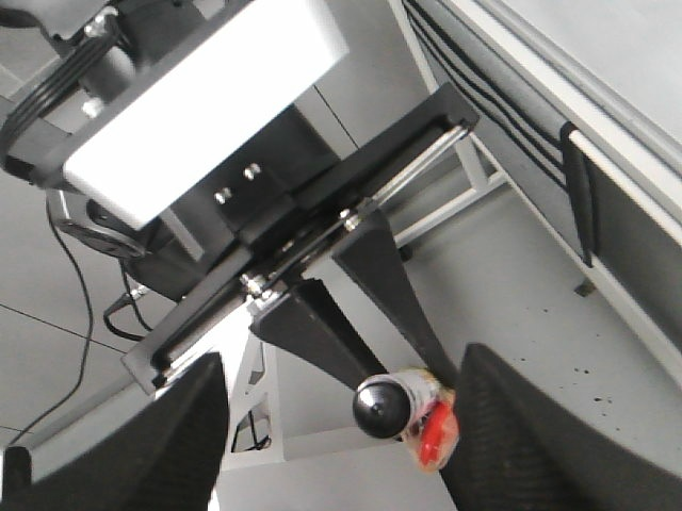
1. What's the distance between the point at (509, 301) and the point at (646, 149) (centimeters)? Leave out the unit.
86.8
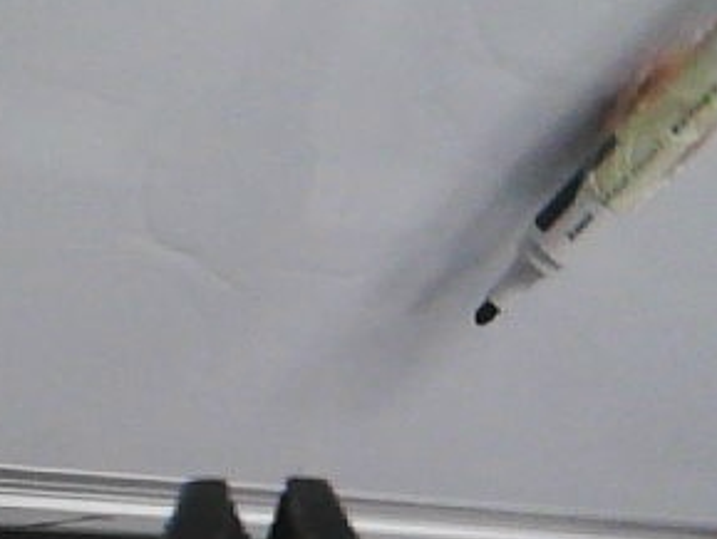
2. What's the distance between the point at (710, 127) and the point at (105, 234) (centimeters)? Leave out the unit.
14.5
